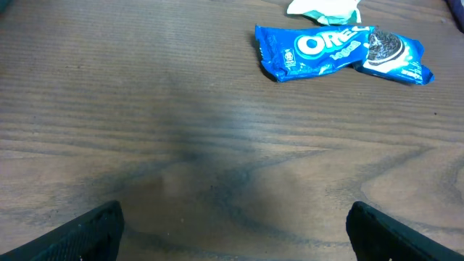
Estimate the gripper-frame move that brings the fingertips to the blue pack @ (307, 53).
6.8 cm right; 4.1 cm up; 15.6 cm forward
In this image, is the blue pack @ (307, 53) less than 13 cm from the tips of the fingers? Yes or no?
no
